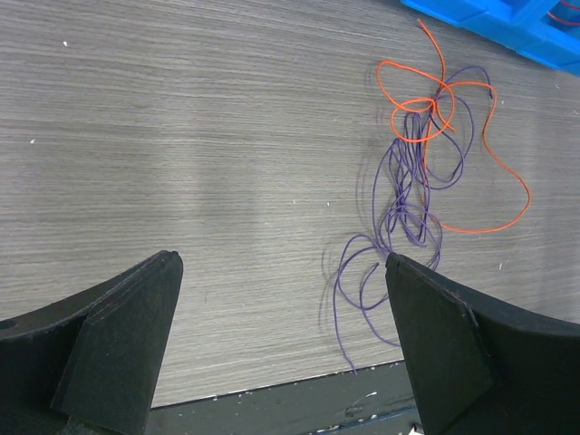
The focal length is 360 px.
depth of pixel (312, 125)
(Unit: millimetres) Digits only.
322
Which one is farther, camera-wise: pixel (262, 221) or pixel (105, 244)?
pixel (262, 221)
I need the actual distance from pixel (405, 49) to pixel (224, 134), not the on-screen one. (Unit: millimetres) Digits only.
203
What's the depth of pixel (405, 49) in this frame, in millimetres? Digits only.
350
